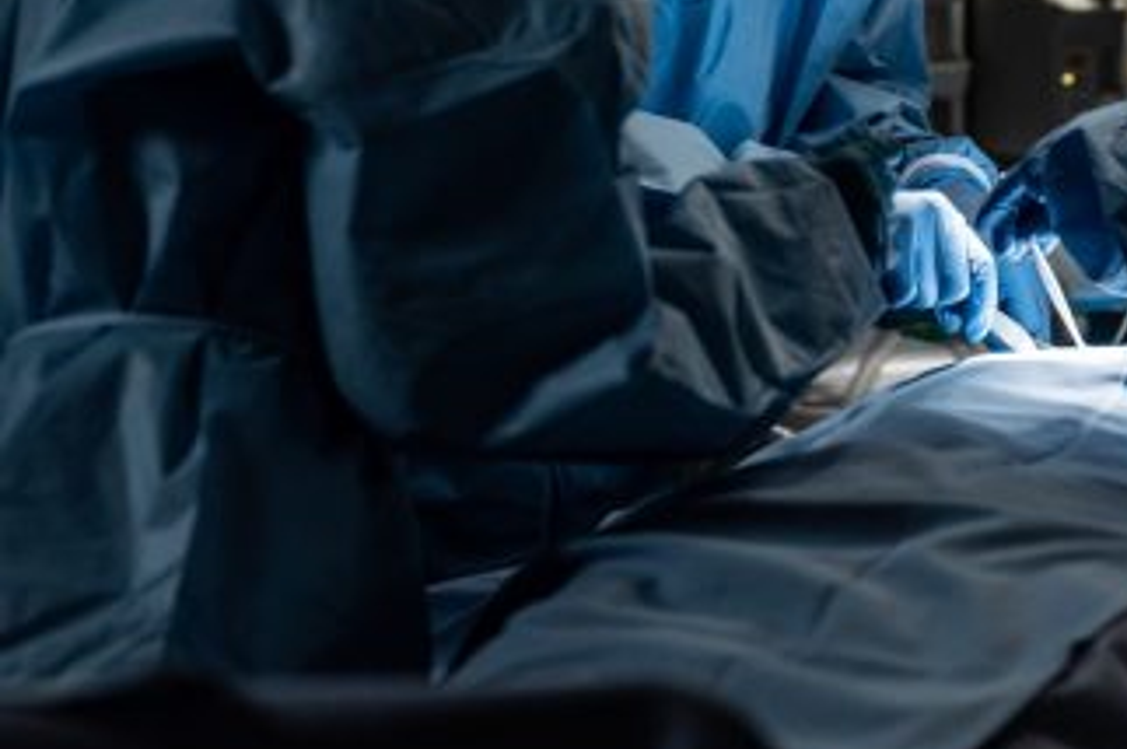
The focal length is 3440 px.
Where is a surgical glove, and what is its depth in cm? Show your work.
Pixel: (939, 264)
Endpoints: (901, 190), (981, 341)
Span in the image = √((981 - 901)² + (341 - 190)²) = 171 px
Physical span ≈ 13.1 cm
Depth = focal length · physical span / span in the image = 3440 · 13.1 / 171 = 263.5 cm
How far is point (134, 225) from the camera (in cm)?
211.6
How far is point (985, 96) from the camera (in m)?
3.722
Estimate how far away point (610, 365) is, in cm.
209.4
